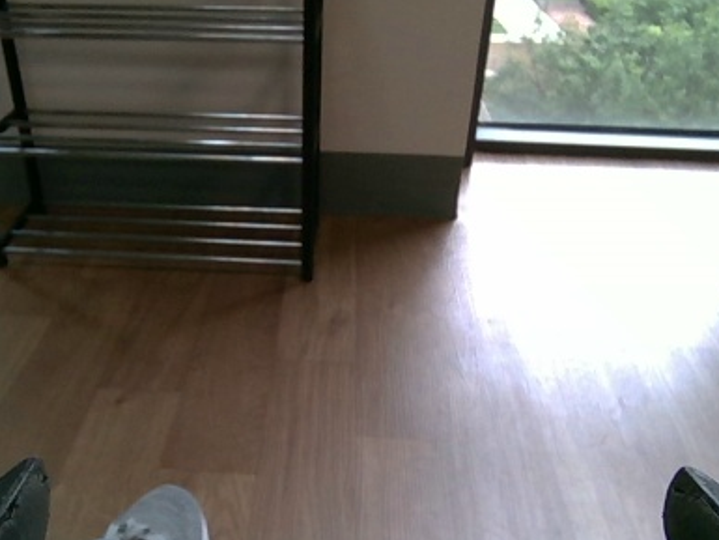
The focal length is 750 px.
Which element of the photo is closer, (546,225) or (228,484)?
(228,484)

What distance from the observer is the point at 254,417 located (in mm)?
841

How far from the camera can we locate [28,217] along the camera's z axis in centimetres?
124.9

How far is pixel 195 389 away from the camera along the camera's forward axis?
0.878 meters

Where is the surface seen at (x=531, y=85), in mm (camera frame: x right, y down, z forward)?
(377, -407, 1713)

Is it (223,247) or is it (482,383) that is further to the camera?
(223,247)

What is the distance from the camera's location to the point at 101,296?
1.050 m

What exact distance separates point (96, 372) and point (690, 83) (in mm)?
1426

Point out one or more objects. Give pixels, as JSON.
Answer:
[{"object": "shoe rack", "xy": [148, 144]}, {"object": "large window", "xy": [673, 12]}]

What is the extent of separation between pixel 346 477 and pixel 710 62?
53.68 inches

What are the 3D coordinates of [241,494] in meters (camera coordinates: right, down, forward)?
(-0.120, 0.228, 0.737)

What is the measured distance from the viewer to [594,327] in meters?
1.049

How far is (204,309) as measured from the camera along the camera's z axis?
103.5 centimetres

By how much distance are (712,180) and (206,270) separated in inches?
40.83

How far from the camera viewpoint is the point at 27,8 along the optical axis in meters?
1.067

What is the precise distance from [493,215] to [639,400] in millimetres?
522

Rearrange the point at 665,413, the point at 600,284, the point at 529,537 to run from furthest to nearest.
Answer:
the point at 600,284
the point at 665,413
the point at 529,537

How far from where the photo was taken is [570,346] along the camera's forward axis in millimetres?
1007
